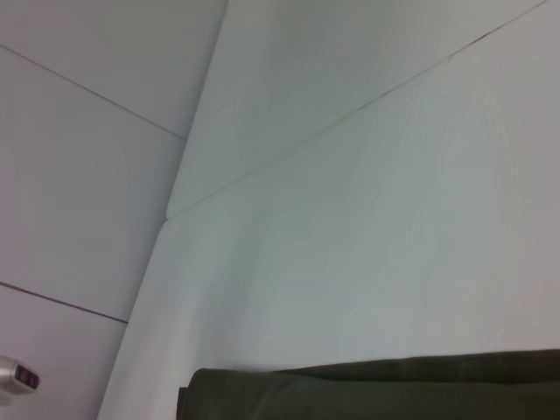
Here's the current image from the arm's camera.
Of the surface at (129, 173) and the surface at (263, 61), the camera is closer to the surface at (263, 61).
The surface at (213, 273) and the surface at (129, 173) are 0.42 m apart.
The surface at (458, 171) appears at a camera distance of 0.41 m.
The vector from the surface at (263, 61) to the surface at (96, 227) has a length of 0.44 m.
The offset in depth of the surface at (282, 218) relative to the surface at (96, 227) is -0.38 m.
